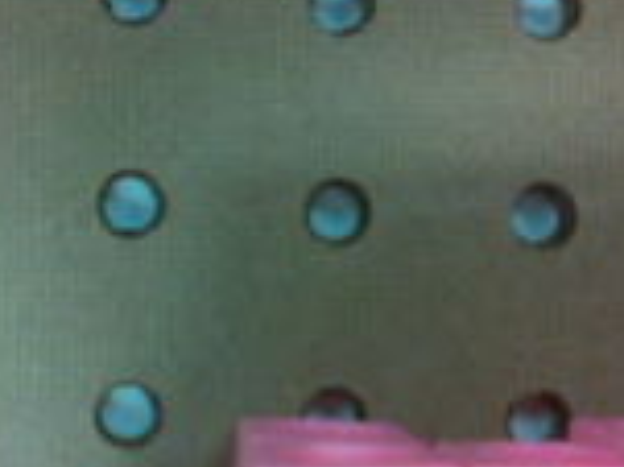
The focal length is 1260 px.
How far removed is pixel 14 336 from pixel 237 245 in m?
0.029

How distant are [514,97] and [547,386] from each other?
3.6 centimetres

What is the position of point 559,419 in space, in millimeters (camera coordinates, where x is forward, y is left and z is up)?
(160, -31, -23)

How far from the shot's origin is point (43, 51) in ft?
0.495

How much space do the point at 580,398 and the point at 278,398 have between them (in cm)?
3.7

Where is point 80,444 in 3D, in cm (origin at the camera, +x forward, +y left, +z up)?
(15.0, 2.8, -2.5)

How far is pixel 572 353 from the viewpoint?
0.520ft

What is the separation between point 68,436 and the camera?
149mm

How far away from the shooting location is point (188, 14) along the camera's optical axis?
0.153 meters

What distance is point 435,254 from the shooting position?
157 mm

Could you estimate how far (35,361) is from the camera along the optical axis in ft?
0.489

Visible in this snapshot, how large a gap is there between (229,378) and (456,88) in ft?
0.147

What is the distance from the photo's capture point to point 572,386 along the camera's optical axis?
0.520 feet

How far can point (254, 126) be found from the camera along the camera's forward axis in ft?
0.505

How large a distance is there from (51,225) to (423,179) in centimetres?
4.6

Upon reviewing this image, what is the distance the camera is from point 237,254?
0.153 m

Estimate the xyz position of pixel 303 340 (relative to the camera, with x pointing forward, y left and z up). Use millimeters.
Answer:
(154, 1, -13)

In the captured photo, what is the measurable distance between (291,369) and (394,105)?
0.035 m
